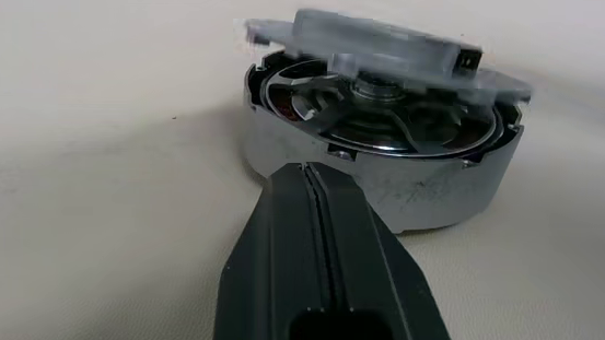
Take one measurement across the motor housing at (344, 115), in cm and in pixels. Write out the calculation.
Real span ≈ 8.9 cm
Endpoints: (245, 88), (510, 160)
Span in the image = √((510 − 245)² + (160 − 88)²) = 275 px
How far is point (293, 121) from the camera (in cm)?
13.5
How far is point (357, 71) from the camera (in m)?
0.119
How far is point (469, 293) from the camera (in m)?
0.118
